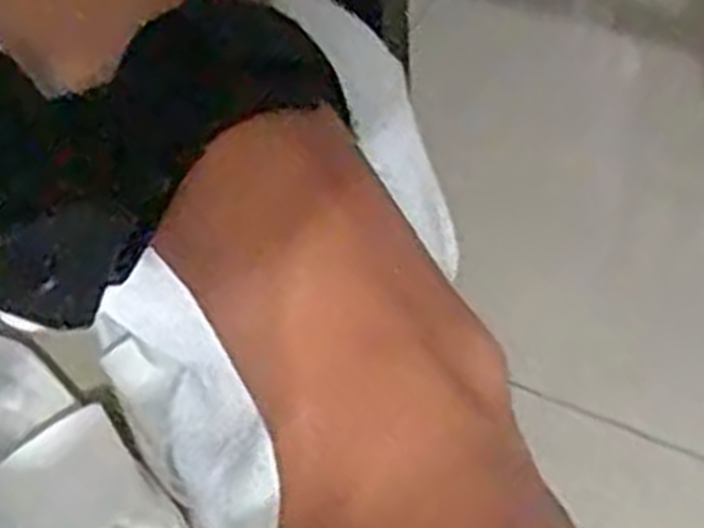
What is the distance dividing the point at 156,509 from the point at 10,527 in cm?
9.8

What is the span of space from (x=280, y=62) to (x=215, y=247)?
46 mm

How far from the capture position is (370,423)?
0.697 ft

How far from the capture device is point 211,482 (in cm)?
47.4

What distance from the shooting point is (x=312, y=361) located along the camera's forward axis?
0.221m

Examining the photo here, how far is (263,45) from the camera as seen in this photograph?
0.257 meters

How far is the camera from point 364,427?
0.695 feet

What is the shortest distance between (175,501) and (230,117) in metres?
0.599

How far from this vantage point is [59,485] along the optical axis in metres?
0.782

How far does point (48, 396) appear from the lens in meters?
0.864

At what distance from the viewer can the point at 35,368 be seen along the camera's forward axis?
87.8 cm

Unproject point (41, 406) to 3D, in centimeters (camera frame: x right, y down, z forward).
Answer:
(-23.2, 10.5, 85.6)

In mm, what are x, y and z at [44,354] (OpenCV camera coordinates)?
(-241, 70, 895)

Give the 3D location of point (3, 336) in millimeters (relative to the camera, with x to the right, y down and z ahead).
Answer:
(-270, 56, 886)

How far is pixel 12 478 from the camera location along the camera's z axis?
79.9 cm
